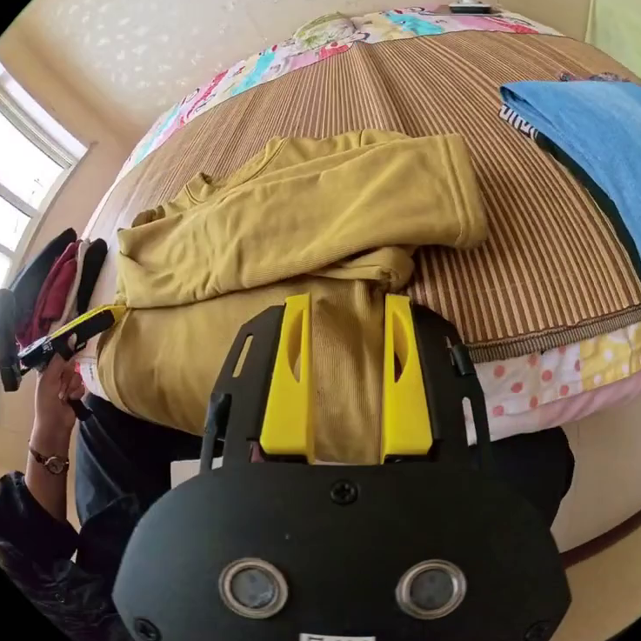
Q: How far into the scene is point <477, 115>, counting from the camera, in centimeters? No need to be exact. Answer in JSON.
A: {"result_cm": 21}
Q: What is the depth value of point <521, 370>, in centimeters? No need to be exact. Answer in JSON.
A: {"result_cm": 14}
Q: What distance separates point <538, 149> from the camera, in centimeters? No need to be exact. Answer in JSON.
A: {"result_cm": 16}
Q: Measure the straight-line distance from point <537, 403> to point <521, 370>. [centimeters] No need to be exact. Answer in JSON.
A: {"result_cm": 3}
Q: Point <537, 393> — depth, in centimeters? No need to be exact. Answer in JSON.
A: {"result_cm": 13}
Q: Taking 10 cm as the threshold, is point <497, 312> beyond it from the camera? Answer in JSON.
A: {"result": true}
Q: Which object has the greater depth, point <537, 403> or point <525, 214>? Answer in JSON.
A: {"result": "point <525, 214>"}
Q: Could you work out the distance between point <497, 312> and point <537, 393>, in centimeters? No need to be exact. Answer in JSON.
A: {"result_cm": 7}
